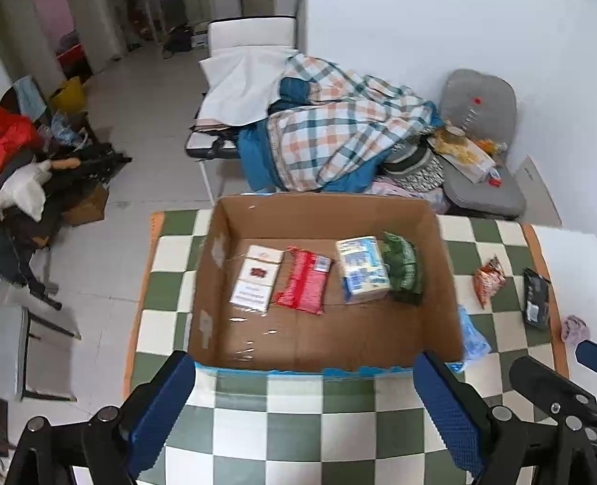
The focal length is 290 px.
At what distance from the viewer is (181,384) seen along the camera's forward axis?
90 millimetres

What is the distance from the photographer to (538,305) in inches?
16.33

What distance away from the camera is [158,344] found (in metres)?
0.413

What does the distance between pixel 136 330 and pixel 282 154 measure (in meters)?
0.777

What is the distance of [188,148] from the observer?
109.3 cm

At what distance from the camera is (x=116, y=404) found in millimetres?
949

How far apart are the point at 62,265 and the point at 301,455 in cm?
174.6

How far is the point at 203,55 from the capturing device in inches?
105.23

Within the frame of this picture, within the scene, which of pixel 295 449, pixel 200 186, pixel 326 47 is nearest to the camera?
pixel 295 449

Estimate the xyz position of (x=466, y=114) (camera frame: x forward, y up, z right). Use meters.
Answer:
(0.990, 0.558, 0.701)

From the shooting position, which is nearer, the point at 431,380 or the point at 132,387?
the point at 431,380

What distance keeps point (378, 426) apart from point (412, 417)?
0.055 meters

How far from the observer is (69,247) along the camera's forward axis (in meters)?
1.374

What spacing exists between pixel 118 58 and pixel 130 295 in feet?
13.325

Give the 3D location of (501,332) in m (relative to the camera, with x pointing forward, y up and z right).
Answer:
(0.409, -0.152, 0.367)

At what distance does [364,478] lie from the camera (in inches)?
11.95

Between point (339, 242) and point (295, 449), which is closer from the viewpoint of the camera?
point (295, 449)

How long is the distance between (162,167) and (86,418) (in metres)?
1.500

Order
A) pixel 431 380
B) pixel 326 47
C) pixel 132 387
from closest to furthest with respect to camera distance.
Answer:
pixel 431 380 < pixel 132 387 < pixel 326 47

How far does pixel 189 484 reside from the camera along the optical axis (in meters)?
0.295

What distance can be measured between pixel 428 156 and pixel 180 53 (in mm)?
3343

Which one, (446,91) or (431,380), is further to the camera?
(446,91)

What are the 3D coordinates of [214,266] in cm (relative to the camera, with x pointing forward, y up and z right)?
(42.0, -3.4, -12.6)
